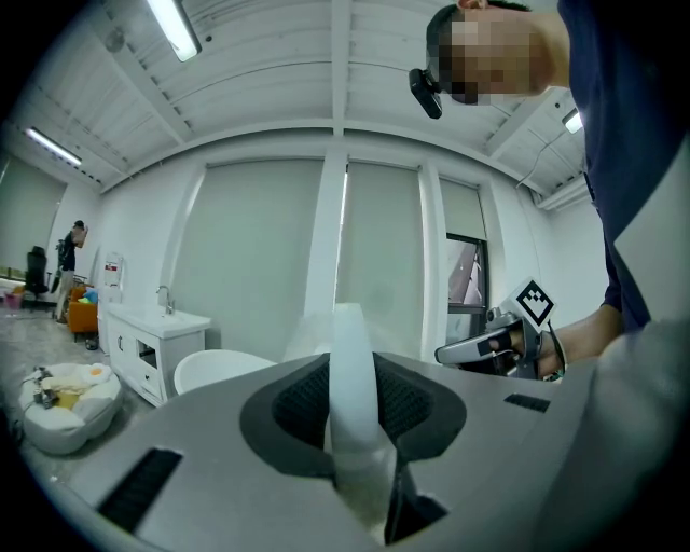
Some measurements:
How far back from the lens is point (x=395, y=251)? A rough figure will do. 138 cm
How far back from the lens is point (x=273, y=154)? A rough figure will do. 143 cm
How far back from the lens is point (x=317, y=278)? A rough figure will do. 118 cm
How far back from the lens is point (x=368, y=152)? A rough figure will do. 140 cm
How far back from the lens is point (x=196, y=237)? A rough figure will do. 130 cm
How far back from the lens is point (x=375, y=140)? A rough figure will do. 135 cm
